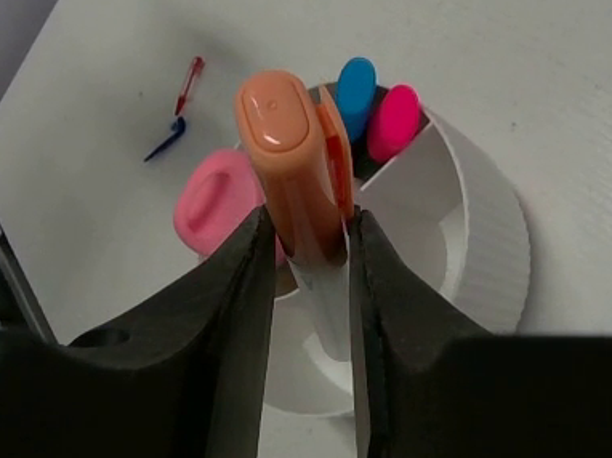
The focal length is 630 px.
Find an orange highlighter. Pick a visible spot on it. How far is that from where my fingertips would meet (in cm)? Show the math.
Where the fingertips would meet: pixel (315, 225), depth: about 14.9 cm
Orange highlighter: pixel (293, 136), depth: about 10.9 cm
Ahead = object depth - fingertip depth = 10.9 - 14.9 = -4.0 cm
Right of the fingertips: about -0.2 cm
Down from the fingertips: about -2.0 cm
Total distance = sqrt(ahead^2 + right^2 + down^2) = sqrt((-4.0)^2 + (-0.2)^2 + (-2.0)^2) = 4.5 cm
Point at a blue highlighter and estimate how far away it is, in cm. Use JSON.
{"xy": [358, 80], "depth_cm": 25.6}
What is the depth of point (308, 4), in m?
0.466
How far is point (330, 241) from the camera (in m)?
0.138
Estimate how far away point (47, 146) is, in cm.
63.7
